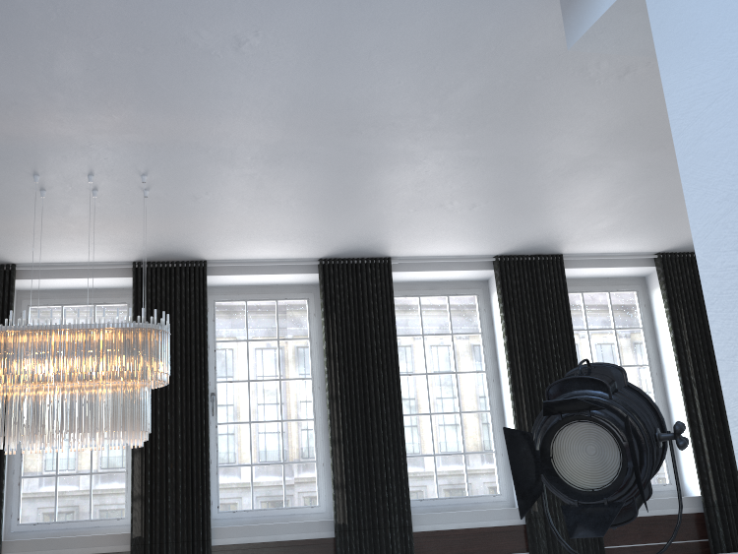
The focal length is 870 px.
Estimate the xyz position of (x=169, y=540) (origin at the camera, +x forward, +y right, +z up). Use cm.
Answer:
(651, -148, -196)

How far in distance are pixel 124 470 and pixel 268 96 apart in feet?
12.6

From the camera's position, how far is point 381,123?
4858 millimetres

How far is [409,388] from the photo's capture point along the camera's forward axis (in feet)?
25.0

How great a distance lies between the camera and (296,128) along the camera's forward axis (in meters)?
4.83

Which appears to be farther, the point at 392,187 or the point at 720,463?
the point at 720,463

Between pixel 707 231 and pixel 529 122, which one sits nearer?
pixel 707 231

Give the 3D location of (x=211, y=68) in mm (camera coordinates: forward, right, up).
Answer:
(4114, -757, 999)

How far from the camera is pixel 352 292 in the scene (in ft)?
24.0

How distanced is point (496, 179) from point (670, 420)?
340 centimetres

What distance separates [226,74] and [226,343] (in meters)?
3.64

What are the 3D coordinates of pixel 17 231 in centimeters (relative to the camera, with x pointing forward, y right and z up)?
(612, -251, 32)

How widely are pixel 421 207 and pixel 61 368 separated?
273 cm

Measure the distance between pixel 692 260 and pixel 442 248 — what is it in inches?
93.8

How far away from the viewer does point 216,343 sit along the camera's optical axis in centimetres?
742

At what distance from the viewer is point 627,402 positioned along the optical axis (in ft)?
6.98

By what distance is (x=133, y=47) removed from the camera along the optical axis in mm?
3875

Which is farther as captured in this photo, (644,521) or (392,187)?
(644,521)

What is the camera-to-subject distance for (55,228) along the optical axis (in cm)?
612

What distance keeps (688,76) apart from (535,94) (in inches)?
71.9

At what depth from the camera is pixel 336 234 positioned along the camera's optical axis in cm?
673

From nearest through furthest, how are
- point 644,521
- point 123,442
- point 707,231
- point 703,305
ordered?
1. point 707,231
2. point 123,442
3. point 644,521
4. point 703,305

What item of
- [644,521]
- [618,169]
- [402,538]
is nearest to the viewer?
[618,169]
